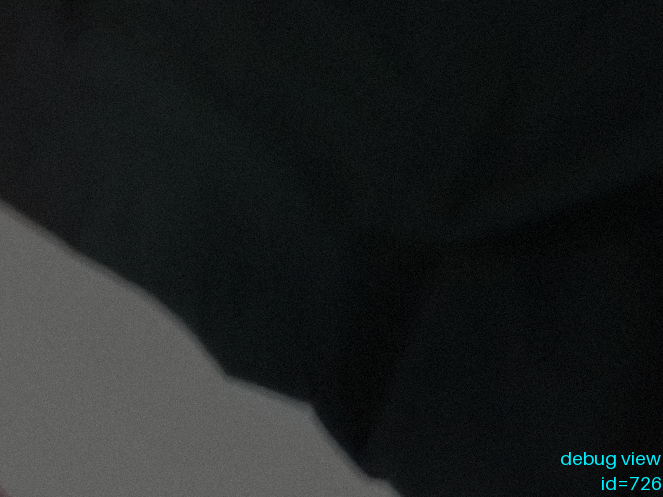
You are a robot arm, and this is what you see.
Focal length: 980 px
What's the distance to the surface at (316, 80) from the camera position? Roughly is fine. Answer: 291 mm
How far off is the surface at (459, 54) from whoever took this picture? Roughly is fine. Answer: 262 mm
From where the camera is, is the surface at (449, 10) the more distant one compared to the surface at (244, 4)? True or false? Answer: false
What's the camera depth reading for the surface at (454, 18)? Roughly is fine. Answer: 262 mm
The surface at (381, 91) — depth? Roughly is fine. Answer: 277 mm
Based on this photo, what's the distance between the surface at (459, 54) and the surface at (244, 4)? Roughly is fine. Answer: 82 mm
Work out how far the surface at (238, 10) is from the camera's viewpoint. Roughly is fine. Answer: 312 mm
